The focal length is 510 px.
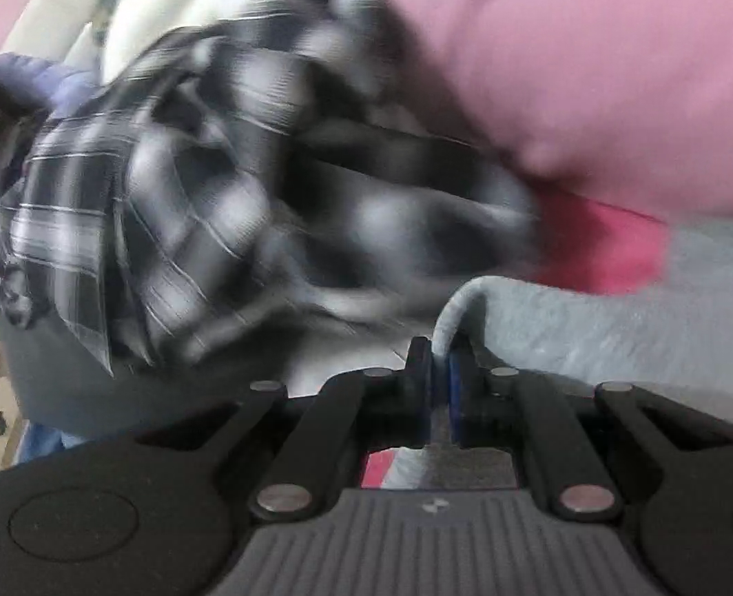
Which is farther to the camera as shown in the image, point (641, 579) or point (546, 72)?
point (546, 72)

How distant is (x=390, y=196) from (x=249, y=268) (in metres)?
0.063

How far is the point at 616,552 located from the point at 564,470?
0.057 feet

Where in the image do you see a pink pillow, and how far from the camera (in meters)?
(668, 8), 0.138 meters

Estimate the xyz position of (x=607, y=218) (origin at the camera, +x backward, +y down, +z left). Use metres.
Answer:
(-0.251, -0.041, -0.130)

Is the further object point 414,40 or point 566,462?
point 414,40

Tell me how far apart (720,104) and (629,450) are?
0.502 ft

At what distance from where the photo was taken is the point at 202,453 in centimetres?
6.8

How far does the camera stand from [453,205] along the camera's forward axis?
0.643ft

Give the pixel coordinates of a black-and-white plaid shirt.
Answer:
(234, 187)

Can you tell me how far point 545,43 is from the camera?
0.183 meters

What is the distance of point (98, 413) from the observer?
272mm

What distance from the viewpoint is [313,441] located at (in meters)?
0.074

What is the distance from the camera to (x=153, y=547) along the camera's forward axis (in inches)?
1.95

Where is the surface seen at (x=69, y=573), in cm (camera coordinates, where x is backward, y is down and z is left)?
(-4.4, 3.2, 3.4)

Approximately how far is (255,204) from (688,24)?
0.177 meters

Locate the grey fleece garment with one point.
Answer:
(668, 325)

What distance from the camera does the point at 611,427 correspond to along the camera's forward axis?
77 millimetres

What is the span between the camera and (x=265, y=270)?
0.657 ft

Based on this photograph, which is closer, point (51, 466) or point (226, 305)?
point (51, 466)
